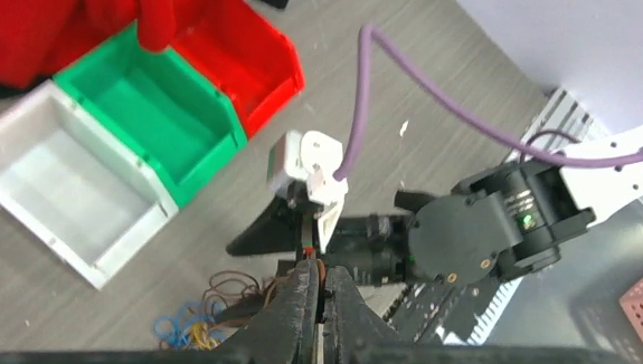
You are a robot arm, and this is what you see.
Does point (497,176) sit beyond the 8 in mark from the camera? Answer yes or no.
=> yes
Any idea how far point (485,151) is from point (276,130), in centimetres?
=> 34.6 cm
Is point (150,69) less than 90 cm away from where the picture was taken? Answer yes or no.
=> yes
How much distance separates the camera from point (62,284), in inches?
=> 20.1 in
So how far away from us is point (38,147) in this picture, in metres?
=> 0.547 m
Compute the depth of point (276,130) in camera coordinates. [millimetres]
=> 659 mm
